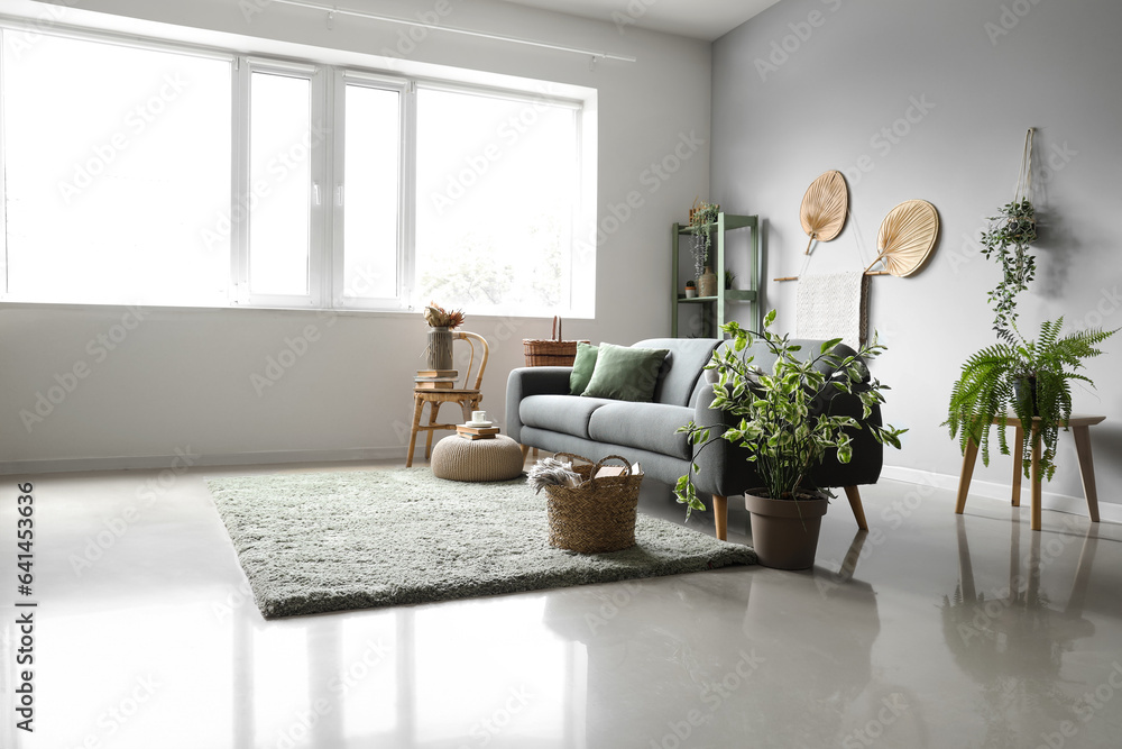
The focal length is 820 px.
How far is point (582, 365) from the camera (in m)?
4.82
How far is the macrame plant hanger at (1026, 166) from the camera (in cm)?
407.8
